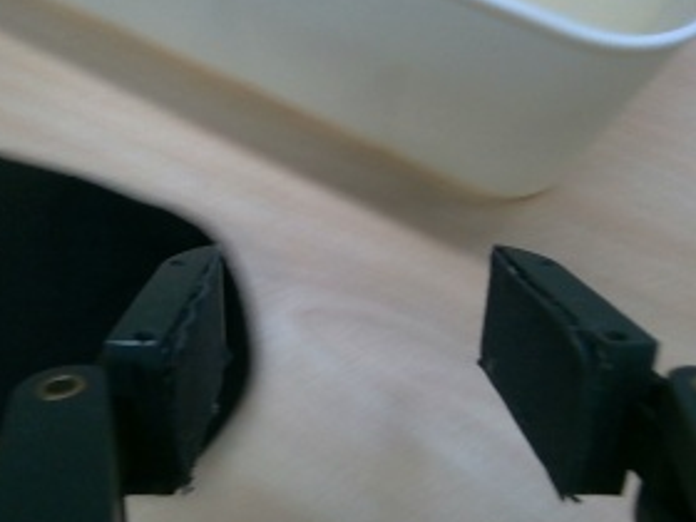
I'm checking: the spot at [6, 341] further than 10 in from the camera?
no
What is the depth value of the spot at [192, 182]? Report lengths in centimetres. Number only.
17.8
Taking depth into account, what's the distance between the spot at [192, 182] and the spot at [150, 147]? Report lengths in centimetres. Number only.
2.1
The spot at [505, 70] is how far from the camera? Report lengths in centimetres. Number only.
12.7
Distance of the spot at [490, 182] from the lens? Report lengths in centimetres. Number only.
17.4
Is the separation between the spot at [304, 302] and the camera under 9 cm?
no
